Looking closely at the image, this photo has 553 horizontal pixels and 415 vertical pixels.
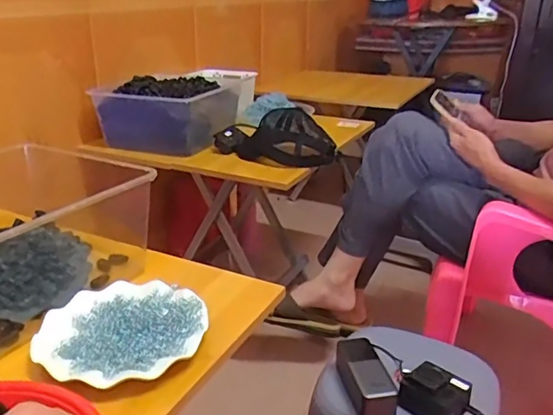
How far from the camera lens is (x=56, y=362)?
542 millimetres

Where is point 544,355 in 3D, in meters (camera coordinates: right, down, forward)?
(0.845, 0.467, 1.682)

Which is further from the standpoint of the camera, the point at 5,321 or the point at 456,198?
the point at 456,198

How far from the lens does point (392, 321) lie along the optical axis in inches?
66.00

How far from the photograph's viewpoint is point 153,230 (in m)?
1.777

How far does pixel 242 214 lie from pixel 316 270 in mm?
358

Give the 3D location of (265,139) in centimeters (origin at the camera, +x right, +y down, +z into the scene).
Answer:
(-2.6, -16.4, 125.5)

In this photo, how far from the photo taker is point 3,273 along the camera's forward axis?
26.74 inches

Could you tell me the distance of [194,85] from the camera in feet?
4.586

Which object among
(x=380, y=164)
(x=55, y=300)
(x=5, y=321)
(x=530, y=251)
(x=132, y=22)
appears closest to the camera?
(x=5, y=321)

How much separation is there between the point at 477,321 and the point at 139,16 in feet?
4.755

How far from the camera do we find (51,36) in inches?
47.48

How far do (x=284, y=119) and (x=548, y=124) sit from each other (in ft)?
2.073

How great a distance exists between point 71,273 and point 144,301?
134mm

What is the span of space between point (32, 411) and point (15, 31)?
111.8 centimetres

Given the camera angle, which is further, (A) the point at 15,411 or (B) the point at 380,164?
(B) the point at 380,164

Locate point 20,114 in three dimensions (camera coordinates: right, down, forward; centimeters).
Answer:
(-63.3, -23.0, 127.1)

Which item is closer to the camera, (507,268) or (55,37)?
(507,268)

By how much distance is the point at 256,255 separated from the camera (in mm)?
1645

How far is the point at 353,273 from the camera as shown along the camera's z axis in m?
1.301

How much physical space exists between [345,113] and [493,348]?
0.937m

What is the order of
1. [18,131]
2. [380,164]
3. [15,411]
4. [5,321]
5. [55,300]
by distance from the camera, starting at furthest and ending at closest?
[18,131] > [380,164] > [55,300] > [5,321] > [15,411]

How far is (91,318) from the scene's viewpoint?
2.021ft
